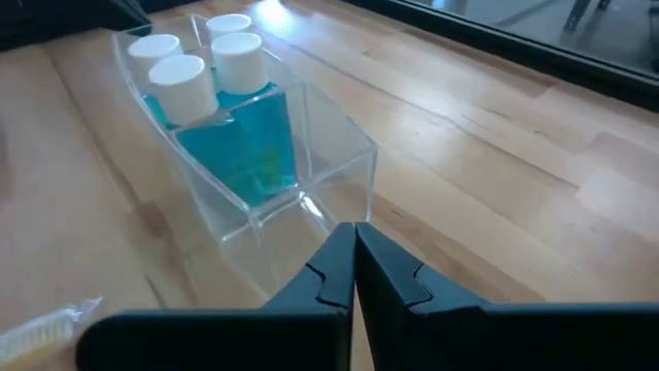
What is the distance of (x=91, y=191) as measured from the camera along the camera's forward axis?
0.230 metres

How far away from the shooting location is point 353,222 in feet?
0.660

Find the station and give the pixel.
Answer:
(256,165)

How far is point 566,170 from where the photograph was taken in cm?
22.5

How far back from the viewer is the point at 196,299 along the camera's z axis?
17.1 cm

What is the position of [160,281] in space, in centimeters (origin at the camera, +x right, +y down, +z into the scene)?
(-9.0, 5.3, 17.9)

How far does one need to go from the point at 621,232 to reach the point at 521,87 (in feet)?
0.534

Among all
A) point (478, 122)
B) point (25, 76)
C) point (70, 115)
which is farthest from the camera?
point (25, 76)

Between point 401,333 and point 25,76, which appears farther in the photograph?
point 25,76

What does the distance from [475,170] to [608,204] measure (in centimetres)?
7.9

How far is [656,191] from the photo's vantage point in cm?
21.0

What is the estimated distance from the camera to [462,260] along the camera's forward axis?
0.593 feet

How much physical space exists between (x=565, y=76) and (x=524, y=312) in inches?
13.70

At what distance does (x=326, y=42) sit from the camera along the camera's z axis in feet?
1.275

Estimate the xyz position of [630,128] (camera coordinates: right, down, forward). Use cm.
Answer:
(23.3, -4.1, 25.5)

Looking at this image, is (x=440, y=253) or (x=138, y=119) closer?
(x=440, y=253)

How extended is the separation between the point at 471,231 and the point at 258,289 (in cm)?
12.4

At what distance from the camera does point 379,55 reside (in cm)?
35.9
